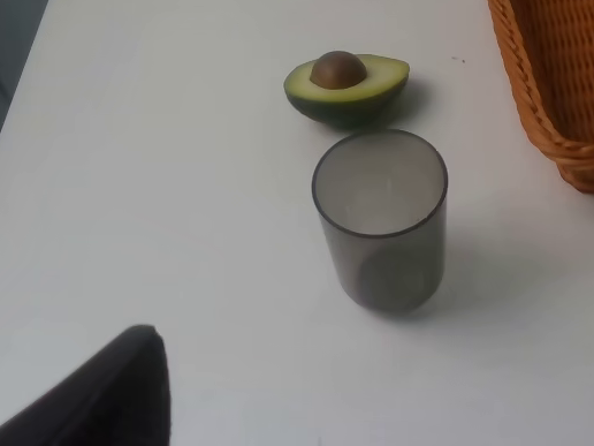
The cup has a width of 5.4 cm.
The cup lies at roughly 29.1 cm from the camera.
